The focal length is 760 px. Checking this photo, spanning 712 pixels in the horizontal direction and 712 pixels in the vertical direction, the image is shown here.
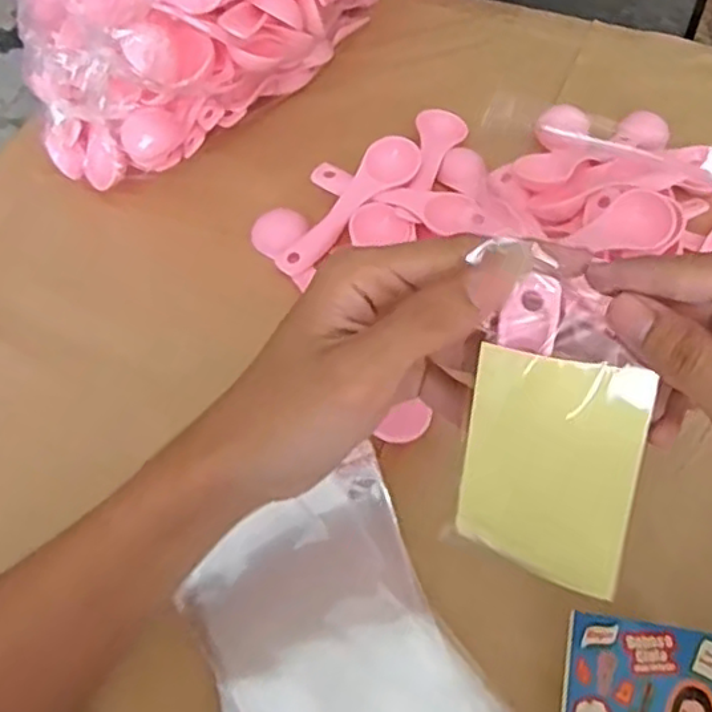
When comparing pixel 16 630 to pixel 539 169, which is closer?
pixel 16 630

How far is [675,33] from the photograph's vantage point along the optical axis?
0.57m

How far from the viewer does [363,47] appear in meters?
0.57

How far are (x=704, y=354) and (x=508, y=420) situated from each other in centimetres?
7.2

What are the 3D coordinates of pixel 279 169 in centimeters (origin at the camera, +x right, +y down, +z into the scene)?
(-5.1, -12.9, 52.1)

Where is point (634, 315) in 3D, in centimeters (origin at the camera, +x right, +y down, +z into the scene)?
(9.0, -1.3, 23.8)

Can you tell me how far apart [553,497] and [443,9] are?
18.61 inches

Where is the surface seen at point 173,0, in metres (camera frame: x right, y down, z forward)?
(-0.100, -0.196, 0.413)

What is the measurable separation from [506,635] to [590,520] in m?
0.12

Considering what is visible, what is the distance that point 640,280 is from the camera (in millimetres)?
238

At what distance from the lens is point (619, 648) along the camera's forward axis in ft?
1.04

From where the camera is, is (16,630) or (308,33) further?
(308,33)

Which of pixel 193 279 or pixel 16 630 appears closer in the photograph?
pixel 16 630

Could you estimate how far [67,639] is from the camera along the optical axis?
1.027ft

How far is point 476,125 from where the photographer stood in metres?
0.53

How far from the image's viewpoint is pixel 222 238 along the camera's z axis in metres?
0.50

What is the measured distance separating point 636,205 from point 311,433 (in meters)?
0.26

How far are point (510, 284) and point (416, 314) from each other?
0.03 m

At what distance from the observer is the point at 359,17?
584 millimetres

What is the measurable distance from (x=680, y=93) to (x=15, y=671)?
517mm

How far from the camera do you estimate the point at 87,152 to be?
0.52 metres
